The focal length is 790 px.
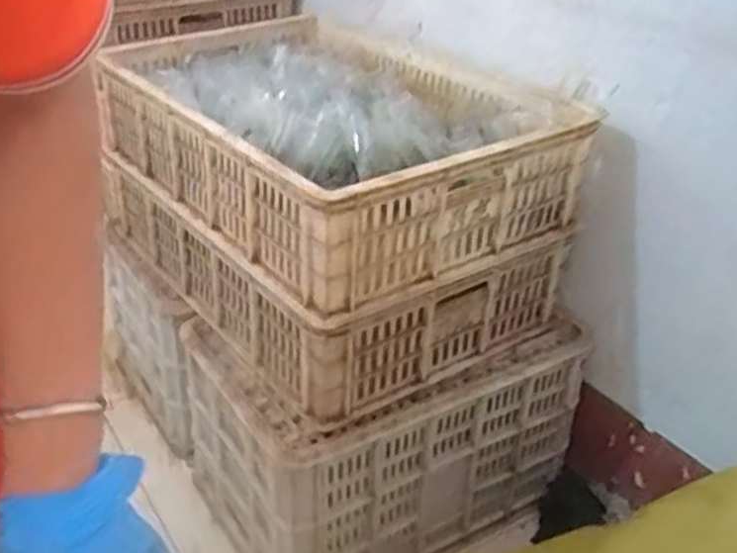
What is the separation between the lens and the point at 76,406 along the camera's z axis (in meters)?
0.403

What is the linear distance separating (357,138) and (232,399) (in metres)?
0.408

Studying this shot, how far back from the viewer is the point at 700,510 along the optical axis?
0.778m

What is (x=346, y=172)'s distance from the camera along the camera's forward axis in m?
1.142

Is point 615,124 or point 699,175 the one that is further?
point 615,124

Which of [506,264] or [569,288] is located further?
[569,288]

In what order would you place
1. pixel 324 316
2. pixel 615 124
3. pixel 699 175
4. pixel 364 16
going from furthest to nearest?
pixel 364 16, pixel 615 124, pixel 699 175, pixel 324 316

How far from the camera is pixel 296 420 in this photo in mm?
970

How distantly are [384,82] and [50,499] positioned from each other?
3.160ft

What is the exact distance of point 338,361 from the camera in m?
0.904

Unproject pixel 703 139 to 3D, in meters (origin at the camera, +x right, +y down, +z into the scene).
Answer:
(0.377, -0.154, 0.934)

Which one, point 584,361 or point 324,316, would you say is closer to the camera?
point 324,316

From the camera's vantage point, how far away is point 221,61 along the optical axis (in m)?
1.258

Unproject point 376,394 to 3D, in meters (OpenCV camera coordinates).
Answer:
(0.009, 0.146, 0.986)

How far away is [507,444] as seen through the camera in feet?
3.766

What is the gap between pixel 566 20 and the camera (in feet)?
3.489

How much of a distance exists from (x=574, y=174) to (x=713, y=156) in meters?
0.171

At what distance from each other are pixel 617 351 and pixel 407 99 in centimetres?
47.2

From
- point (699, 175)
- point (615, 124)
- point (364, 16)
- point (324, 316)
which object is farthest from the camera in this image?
point (364, 16)

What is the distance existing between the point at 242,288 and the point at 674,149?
552 millimetres

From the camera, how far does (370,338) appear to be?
0.926 meters

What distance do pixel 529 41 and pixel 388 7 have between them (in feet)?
0.894

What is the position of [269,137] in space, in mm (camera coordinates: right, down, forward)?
(-140, -196, 1108)
